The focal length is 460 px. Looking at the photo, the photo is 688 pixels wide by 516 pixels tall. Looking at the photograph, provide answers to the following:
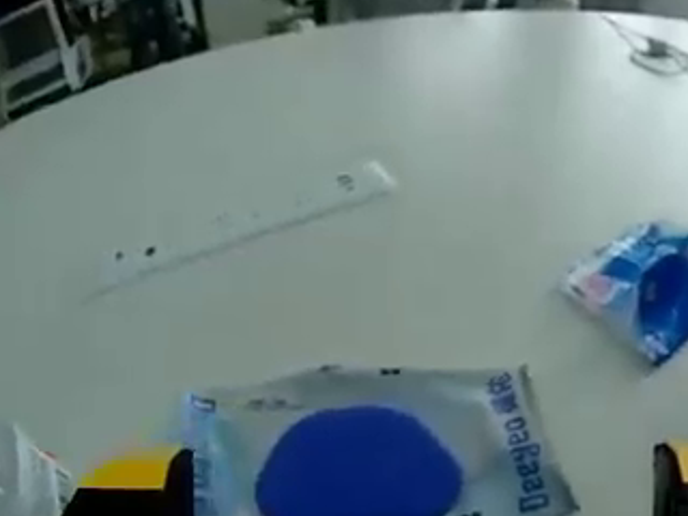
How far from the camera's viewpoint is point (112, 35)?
2.43 metres

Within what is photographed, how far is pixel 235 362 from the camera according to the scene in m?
0.30

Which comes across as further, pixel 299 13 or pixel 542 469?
pixel 299 13

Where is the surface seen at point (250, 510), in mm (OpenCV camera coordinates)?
(-55, 136, 218)

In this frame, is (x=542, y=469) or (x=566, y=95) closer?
(x=542, y=469)

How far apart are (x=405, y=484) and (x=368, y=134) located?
39.6 cm

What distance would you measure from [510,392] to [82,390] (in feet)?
0.98

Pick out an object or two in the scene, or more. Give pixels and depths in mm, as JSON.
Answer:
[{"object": "white worktop", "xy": [474, 160], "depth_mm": 464}]

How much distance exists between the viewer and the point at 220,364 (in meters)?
0.30

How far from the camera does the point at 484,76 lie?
639mm

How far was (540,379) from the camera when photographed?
0.27 m

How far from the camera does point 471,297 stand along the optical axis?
32.6 cm

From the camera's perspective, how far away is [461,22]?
88.8cm

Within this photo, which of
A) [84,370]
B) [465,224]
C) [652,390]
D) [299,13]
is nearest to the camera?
[652,390]

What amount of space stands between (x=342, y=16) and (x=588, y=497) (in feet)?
4.51

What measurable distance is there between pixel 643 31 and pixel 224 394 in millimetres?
1346

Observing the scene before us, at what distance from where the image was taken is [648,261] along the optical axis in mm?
289

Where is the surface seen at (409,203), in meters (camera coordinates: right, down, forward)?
(0.060, -0.050, 0.414)
